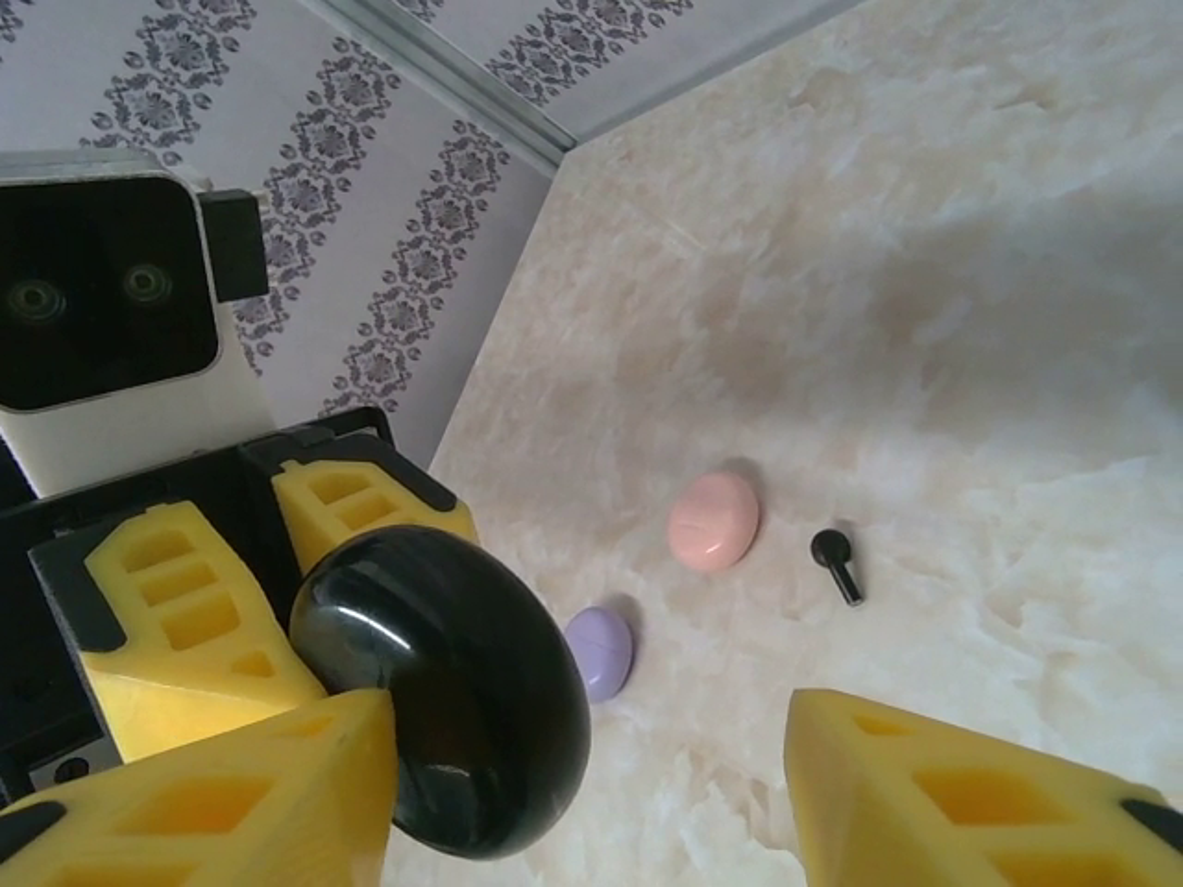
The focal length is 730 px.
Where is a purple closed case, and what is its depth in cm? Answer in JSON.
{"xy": [601, 651], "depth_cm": 36.3}
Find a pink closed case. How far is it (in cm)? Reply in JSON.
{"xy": [712, 520], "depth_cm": 33.4}
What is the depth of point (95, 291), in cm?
13.2
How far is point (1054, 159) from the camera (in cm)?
28.5
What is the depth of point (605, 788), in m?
0.349
